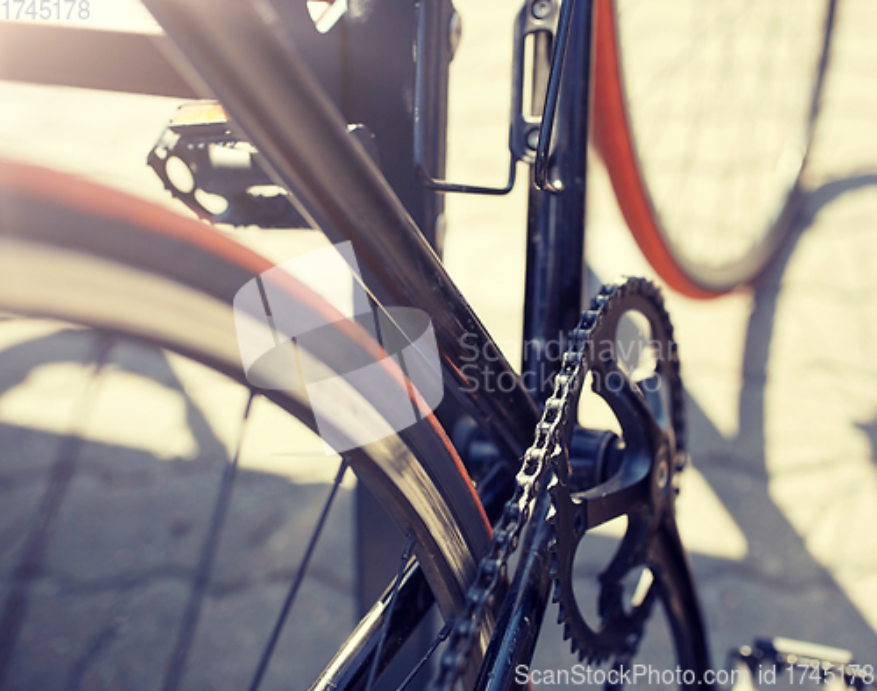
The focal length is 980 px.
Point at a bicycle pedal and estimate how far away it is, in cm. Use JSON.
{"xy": [218, 172], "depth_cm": 51.8}
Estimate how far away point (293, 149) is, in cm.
38.4
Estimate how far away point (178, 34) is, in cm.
35.9
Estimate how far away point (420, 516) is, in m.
0.44
